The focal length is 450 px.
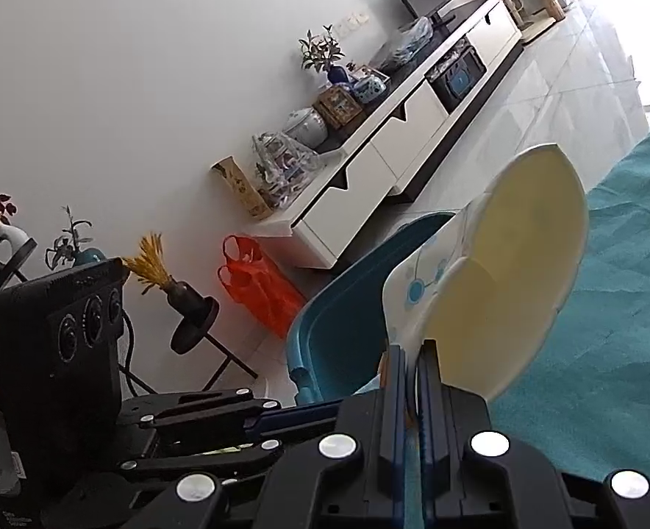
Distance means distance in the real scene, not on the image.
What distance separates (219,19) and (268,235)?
3.343 feet

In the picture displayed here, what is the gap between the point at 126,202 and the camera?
1.66 m

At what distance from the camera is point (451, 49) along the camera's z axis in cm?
207.8

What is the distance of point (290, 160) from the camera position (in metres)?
1.84

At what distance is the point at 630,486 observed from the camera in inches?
2.23

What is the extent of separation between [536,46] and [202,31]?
6.546 ft

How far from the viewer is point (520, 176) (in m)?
0.12

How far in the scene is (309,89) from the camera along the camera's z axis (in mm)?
2055

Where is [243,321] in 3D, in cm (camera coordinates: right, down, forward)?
(-35.4, 24.3, 190.8)

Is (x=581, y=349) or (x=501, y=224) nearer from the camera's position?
(x=501, y=224)

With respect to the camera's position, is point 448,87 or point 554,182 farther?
point 448,87

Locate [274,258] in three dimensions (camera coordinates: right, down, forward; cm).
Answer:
(-21.3, -2.4, 190.5)

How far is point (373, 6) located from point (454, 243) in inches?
101.01

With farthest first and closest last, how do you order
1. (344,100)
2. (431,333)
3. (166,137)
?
(344,100), (166,137), (431,333)

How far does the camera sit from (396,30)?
7.637 ft

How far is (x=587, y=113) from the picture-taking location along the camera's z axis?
5.125 feet

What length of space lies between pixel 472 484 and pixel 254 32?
2161 mm

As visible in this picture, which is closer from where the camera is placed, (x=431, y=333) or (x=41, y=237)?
(x=431, y=333)

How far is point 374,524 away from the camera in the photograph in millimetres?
67

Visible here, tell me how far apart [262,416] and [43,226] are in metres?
1.69

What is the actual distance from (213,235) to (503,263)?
180.8cm

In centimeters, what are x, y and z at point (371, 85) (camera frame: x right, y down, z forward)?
(19.4, -81.3, 194.3)

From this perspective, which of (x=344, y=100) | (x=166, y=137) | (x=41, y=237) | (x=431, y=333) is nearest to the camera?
(x=431, y=333)
